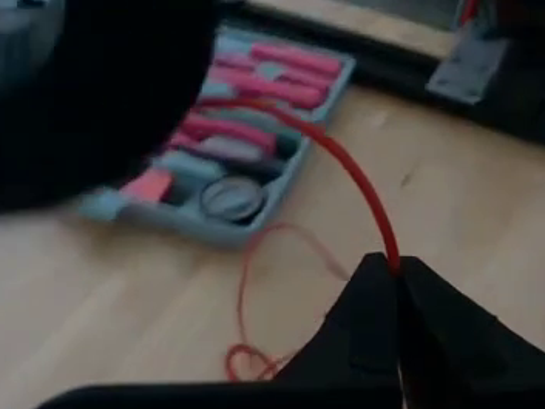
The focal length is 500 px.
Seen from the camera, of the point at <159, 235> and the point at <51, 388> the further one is the point at <159, 235>.
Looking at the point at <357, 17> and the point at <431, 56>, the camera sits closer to the point at <431, 56>.
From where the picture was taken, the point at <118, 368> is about 278 millimeters away.
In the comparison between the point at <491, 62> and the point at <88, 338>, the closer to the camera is the point at <88, 338>.
